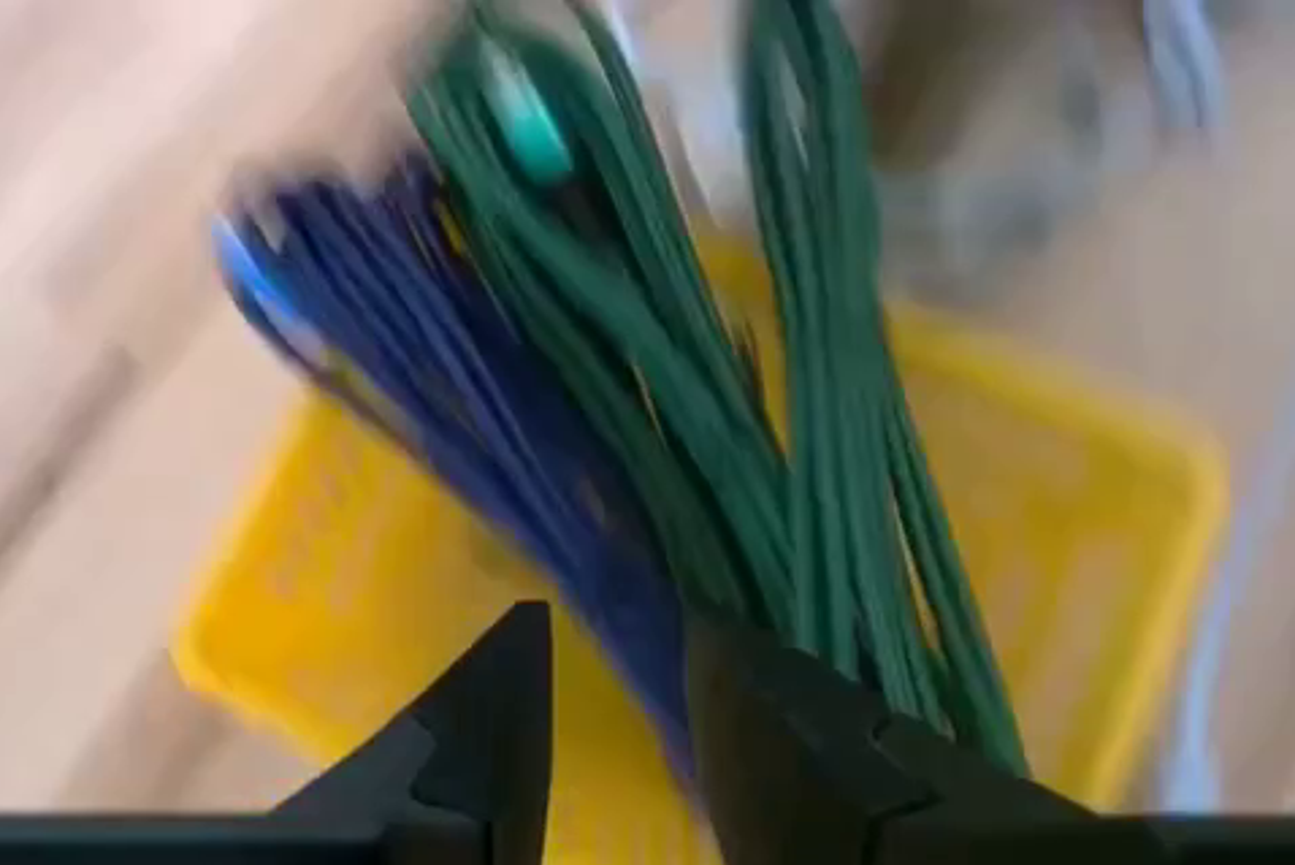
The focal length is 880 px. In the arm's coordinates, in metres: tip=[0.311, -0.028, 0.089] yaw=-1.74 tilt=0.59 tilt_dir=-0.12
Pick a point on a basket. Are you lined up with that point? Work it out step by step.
Basket: at (364, 578)
Where the gripper would land: (612, 663)
Offset right in the picture ≈ -0.051 m
Offset up in the picture ≈ 0.019 m
Picture right, in the arm's axes = (cos(yaw), sin(yaw)) = (cos(-1.74), sin(-1.74)) = (-0.168, -0.986)
Picture up, in the arm's axes = (-sin(yaw), cos(yaw)) = (0.986, -0.168)
Move = offset right * picture right + offset up * picture up = -0.051 * (-0.168, -0.986) + 0.019 * (0.986, -0.168) = (0.027, 0.047) m
Target = tip + move = (0.311, -0.028) + (0.027, 0.047) = (0.338, 0.019) m
Length of the move = sqrt(0.027^2 + 0.047^2) = 0.054 m
Lined up (within 0.02 m)? 0.054 >= 0.02, so no
